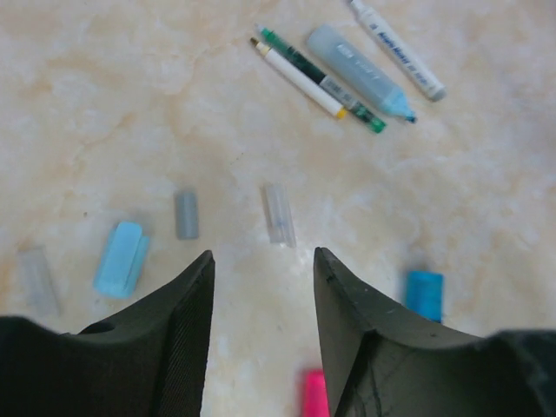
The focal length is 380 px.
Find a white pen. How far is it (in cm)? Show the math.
Location: (294, 76)
Edge pixels: (251, 41), (343, 115)
Size in pixels = sqrt((343 - 251)**2 + (115 - 41)**2) = 118 px
Real size ~ 8.7 cm
Depth = focal length * real size / size in pixels = 380 * 8.7 / 118 = 28.0 cm
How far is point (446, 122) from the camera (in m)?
0.305
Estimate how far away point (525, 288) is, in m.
0.296
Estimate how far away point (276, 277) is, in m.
0.256
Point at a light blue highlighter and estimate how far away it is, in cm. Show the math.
Location: (121, 264)
Edge pixels: (110, 296), (135, 223)
Size in pixels = sqrt((135 - 110)**2 + (296 - 223)**2) = 77 px
Real size ~ 4.4 cm
Depth = focal length * real size / size in pixels = 380 * 4.4 / 77 = 21.7 cm
